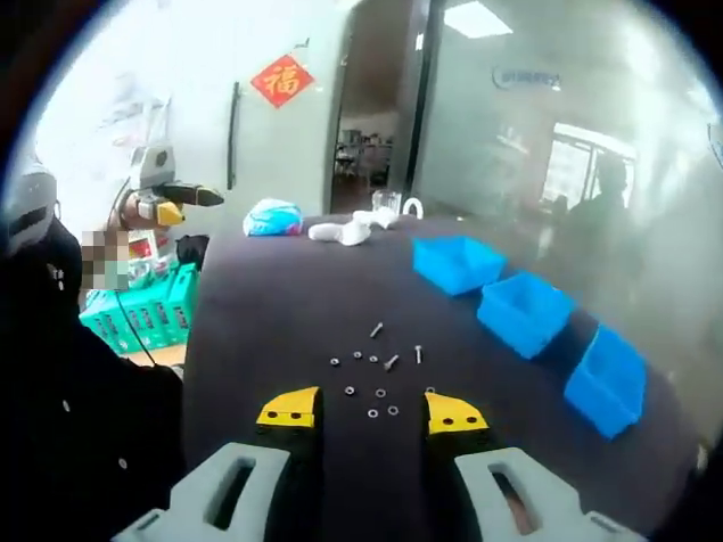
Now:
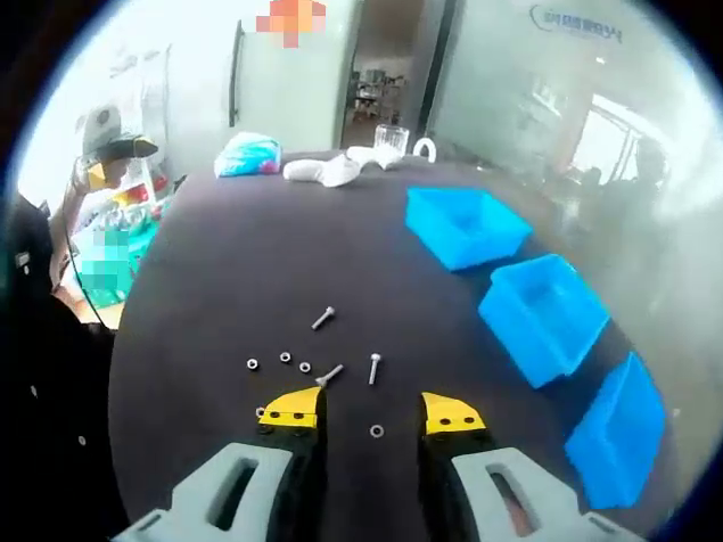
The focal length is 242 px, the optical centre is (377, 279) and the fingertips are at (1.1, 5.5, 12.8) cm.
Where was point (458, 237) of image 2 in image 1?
[454, 271]
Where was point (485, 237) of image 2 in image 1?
[473, 269]
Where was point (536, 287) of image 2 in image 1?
[518, 296]
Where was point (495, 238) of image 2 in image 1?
[481, 269]
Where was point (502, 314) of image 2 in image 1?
[496, 316]
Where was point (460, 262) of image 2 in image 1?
[459, 288]
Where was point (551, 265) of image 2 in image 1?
[524, 280]
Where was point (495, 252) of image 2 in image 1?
[483, 279]
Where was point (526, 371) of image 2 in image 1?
[520, 350]
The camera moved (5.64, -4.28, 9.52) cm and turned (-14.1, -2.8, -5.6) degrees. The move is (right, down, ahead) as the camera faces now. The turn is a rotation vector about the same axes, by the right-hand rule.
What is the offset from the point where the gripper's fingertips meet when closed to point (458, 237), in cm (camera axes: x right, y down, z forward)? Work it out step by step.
Same point in image 1: (454, 271)
Lens distortion: too large to triangulate
Depth by eye ≈ 25.3 cm
Right of the camera ≈ 8.9 cm
Down from the camera ≈ -4.6 cm
From the fingertips = (right, down, depth) − fingertips = (8.9, -4.6, 25.3) − (1.1, 5.5, 12.8) = (7.8, -10.1, 12.5) cm
Would the fingertips close on that exact spot? no
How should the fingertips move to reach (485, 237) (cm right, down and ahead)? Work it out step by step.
Same point in image 1: (473, 269)
Lens distortion: too large to triangulate
Depth by eye ≈ 25.9 cm
Right of the camera ≈ 12.6 cm
Down from the camera ≈ -4.9 cm
From the fingertips = (right, down, depth) − fingertips = (12.6, -4.9, 25.9) − (1.1, 5.5, 12.8) = (11.5, -10.4, 13.1) cm
Would the fingertips close on that exact spot? no
